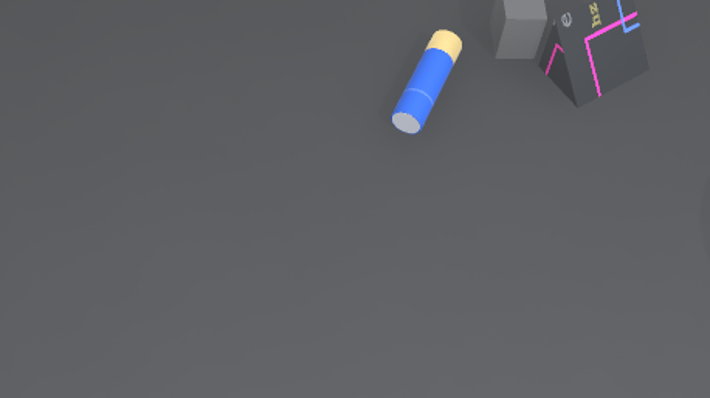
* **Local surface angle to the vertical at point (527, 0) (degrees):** 90
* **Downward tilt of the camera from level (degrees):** 58
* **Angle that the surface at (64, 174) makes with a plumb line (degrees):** 90
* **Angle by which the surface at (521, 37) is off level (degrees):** 90
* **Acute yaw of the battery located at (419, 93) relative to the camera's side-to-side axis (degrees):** 67
